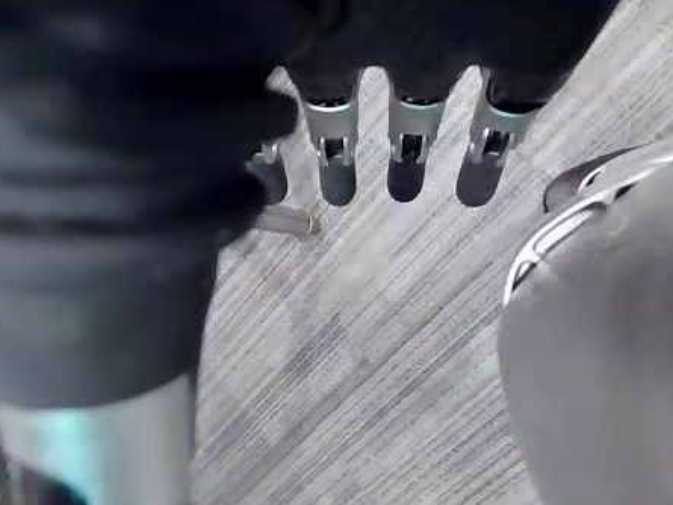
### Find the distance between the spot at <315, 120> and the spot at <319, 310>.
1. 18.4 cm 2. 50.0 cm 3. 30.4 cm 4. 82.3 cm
2

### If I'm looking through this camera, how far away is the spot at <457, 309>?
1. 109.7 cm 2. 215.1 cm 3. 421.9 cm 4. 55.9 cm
4

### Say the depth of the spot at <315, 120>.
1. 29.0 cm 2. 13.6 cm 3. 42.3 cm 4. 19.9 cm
2

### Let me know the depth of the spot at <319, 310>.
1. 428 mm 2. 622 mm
2

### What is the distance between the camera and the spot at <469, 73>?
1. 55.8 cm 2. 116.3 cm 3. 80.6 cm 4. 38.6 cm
1

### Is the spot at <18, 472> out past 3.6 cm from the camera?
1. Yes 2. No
1

